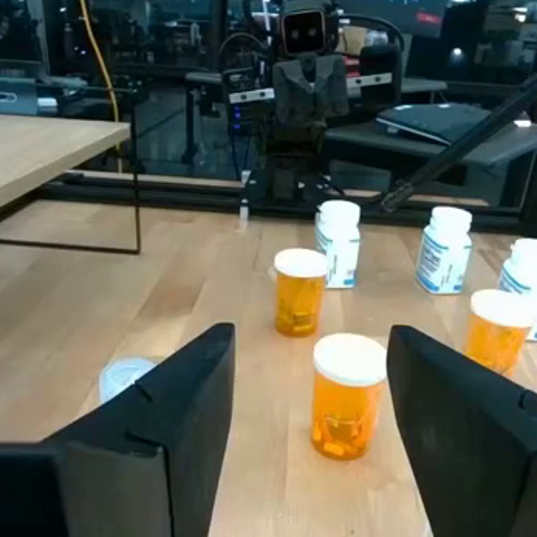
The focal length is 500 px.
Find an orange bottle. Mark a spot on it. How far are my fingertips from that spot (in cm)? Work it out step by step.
Where the fingertips would meet: at (315, 351), depth ≈ 11.0 cm
Orange bottle: at (345, 396), depth ≈ 29.1 cm
Ahead = object depth − fingertip depth = 29.1 − 11.0 = 18.1 cm
Right of the fingertips ≈ 3.5 cm
Down from the fingertips ≈ 5.9 cm
Distance = √(ahead² + right² + down²) = √(18.1² + 3.5² + 5.9²) = 19.4 cm
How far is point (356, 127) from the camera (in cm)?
109.7
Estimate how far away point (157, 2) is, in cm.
274.0
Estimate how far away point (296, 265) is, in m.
0.420
